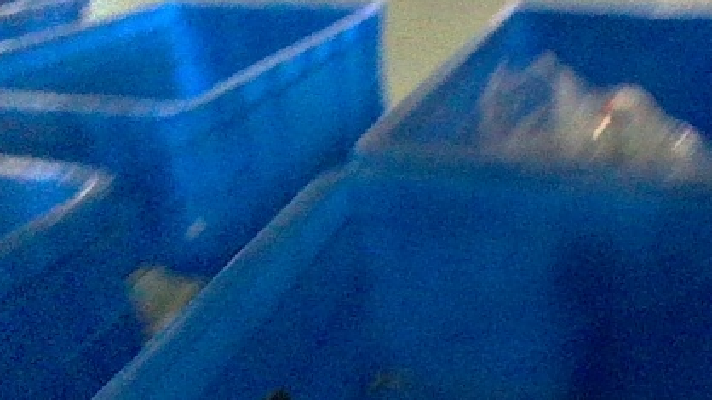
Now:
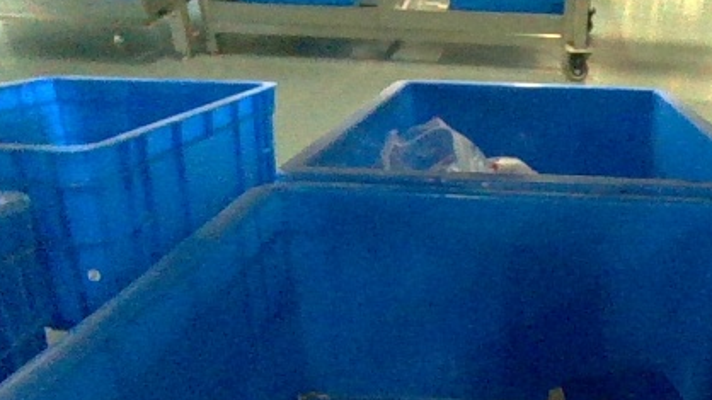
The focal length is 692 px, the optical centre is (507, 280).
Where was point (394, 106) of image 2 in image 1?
[502, 38]
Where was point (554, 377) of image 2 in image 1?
[640, 381]
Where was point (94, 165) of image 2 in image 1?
[189, 125]
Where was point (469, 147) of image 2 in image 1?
[576, 91]
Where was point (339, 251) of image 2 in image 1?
[413, 240]
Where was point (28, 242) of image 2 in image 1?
[115, 225]
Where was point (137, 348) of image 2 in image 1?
[173, 398]
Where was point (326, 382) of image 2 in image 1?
[404, 364]
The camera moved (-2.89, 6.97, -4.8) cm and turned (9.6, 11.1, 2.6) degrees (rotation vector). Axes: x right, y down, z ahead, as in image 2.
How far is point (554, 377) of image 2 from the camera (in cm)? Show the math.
Match in image 1: (640, 381)
Lens distortion: small
Without the rotation = (640, 381) rotated by (-9.6, -11.1, -2.6) degrees = (514, 497)
Parallax in y = 497 - 377 = 120 px
Pixels from centre = 497 - 280 = 217 px
Depth = (focal length * move down - pixels from centre * move ahead) / parallax = (692 * 6.97 - 217 * (-4.8)) / 120 = (4823.24 - (-1041.6)) / 120 = 5864.84 / 120 = 48.9 cm
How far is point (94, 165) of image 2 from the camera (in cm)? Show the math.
Match in image 1: (189, 125)
Lens distortion: small
Without the rotation = (189, 125) rotated by (-9.6, -11.1, -2.6) degrees = (13, 252)
Parallax in y = 252 - 165 = 87 px
Pixels from centre = 252 - 280 = -28 px
Depth = (focal length * move down - pixels from centre * move ahead) / parallax = (692 * 6.97 - (-28) * (-4.8)) / 87 = (4823.24 - 134.4) / 87 = 4688.84 / 87 = 53.9 cm
